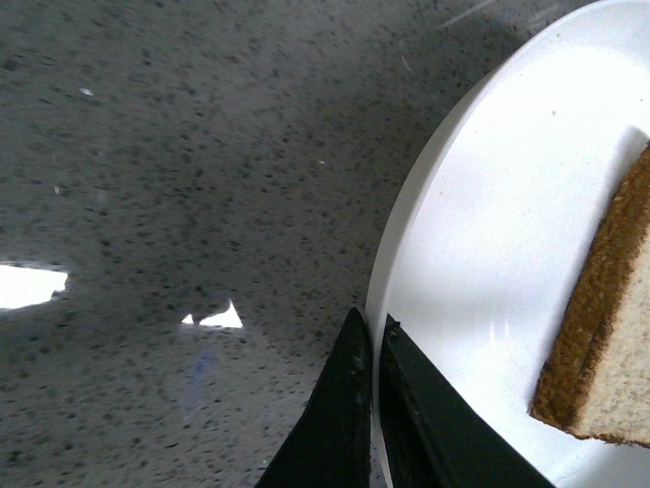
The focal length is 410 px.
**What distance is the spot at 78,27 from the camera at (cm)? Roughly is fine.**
about 11 cm

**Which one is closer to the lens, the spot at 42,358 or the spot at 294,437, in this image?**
the spot at 294,437

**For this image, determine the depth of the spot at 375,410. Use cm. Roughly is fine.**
about 9 cm

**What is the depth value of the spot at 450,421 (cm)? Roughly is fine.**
about 6 cm

